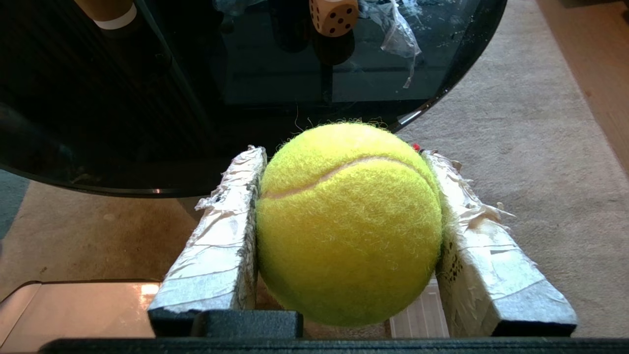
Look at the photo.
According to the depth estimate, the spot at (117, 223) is thirty-one inches from the camera.
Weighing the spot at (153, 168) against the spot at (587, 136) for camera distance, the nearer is the spot at (153, 168).
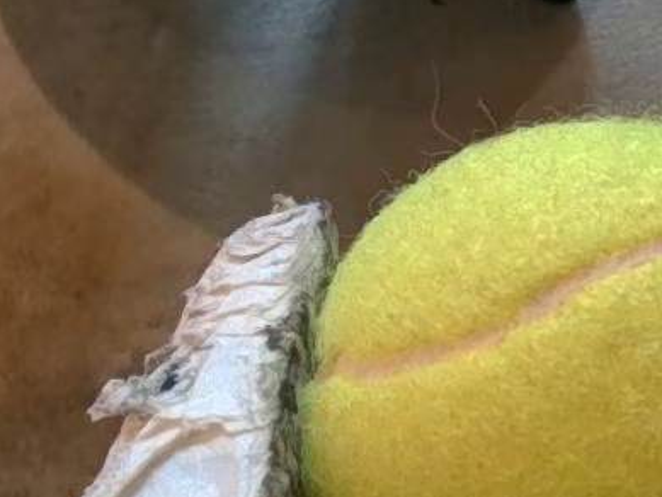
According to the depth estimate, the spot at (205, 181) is thirty-six inches from the camera.
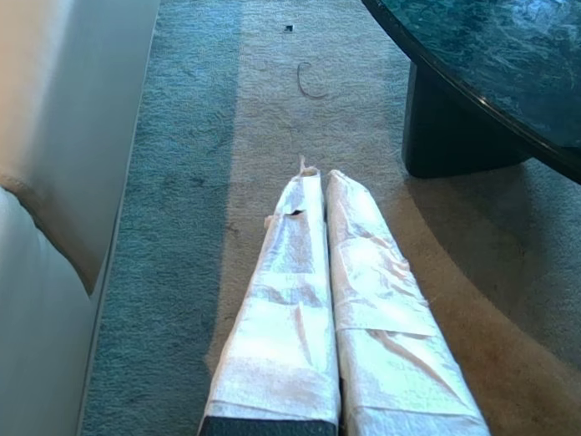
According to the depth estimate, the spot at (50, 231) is nineteen inches from the camera.
